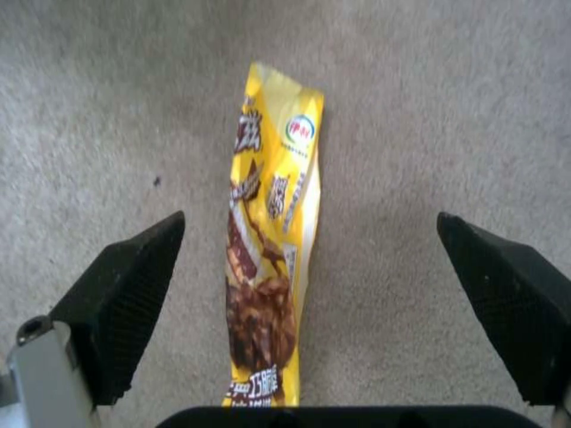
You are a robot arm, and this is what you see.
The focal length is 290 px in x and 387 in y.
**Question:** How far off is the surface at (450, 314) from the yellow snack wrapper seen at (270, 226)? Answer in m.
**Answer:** 0.152 meters

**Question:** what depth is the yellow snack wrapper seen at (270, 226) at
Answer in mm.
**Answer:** 207 millimeters

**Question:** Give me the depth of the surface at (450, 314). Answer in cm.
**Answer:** 22.9 centimeters

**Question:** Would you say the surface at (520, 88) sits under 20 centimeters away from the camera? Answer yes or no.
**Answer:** No

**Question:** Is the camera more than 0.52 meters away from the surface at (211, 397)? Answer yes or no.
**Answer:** No

